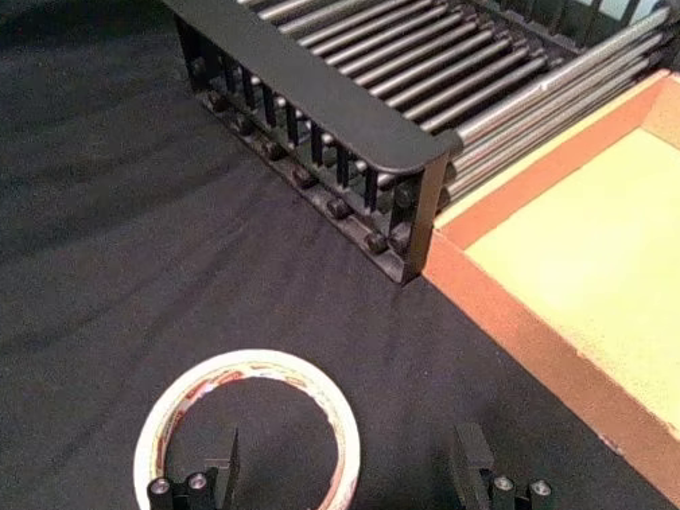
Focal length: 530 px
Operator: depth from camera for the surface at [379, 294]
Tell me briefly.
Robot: Around 27.5 cm.
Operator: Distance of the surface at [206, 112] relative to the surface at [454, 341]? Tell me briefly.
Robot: I'd say 23.5 cm.
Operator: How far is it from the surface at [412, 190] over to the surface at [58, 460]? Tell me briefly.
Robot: ~19.3 cm
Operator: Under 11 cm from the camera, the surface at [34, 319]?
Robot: no
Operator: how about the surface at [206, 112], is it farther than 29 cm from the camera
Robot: yes
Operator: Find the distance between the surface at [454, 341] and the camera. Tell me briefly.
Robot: Looks like 25.7 cm.
